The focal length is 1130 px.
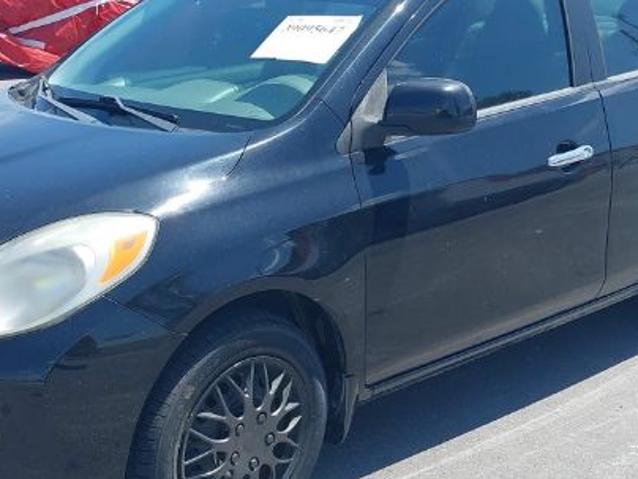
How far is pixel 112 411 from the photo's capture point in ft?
9.92

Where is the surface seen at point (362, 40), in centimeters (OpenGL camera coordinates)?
(14, 66, -380)

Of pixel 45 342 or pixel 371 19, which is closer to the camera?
pixel 45 342

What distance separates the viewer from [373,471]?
158 inches

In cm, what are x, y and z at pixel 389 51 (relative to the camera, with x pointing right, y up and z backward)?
(23, 63, -381)

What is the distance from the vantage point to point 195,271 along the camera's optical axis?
3133mm

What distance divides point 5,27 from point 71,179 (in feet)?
39.4

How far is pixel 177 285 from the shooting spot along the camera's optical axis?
3094 mm

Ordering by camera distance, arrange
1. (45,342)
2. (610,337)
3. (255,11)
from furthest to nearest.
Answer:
(610,337)
(255,11)
(45,342)

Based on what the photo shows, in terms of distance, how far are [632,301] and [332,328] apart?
2726 mm

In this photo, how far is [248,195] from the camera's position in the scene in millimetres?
3335

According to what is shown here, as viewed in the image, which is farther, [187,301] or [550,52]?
[550,52]

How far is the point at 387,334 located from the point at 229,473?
0.73 m

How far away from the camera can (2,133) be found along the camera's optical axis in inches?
147

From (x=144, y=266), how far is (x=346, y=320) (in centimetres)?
79

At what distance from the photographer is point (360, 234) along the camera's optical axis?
3582 millimetres

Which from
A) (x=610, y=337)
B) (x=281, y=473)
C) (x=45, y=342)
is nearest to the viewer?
(x=45, y=342)

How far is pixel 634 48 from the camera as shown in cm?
479

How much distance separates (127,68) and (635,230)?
2.13m

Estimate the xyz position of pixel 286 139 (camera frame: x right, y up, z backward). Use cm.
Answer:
(-10, 31, -350)

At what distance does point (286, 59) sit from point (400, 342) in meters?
1.04

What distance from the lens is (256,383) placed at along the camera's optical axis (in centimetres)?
340

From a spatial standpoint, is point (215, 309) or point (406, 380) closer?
point (215, 309)
